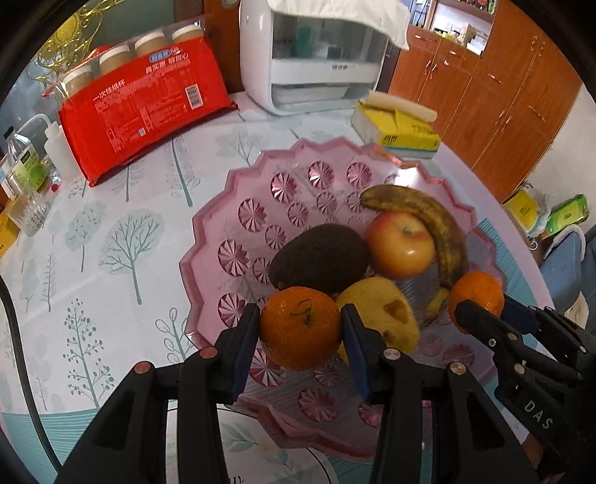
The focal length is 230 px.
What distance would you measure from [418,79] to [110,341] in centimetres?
219.9

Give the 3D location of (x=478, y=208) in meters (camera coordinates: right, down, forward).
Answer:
(0.311, -0.076, 0.297)

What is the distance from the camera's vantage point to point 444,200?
8.12 inches

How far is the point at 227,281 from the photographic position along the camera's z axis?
157 mm

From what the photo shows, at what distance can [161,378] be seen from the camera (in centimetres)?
6.3

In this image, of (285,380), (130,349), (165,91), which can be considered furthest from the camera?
(165,91)

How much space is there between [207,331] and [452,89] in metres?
1.964

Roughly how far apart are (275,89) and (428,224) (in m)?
0.308

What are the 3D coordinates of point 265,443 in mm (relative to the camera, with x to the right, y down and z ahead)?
(-26, 157, 139)

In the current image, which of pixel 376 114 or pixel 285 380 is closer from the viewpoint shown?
pixel 285 380

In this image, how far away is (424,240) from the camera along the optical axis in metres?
0.174

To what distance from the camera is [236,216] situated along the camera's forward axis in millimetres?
179

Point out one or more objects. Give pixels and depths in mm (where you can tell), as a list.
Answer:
- orange (301, 331): 98 mm
- red apple (400, 246): 172 mm
- yellow tissue pack (399, 130): 287 mm
- brown banana (428, 220): 188 mm
- dark avocado (320, 257): 167 mm
- cloth (348, 11)

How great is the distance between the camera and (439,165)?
1.111ft

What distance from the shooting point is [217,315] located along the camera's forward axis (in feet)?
0.442

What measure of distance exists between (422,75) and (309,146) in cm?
191.8

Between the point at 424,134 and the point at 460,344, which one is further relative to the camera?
the point at 424,134

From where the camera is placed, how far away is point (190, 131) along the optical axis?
1.065 ft
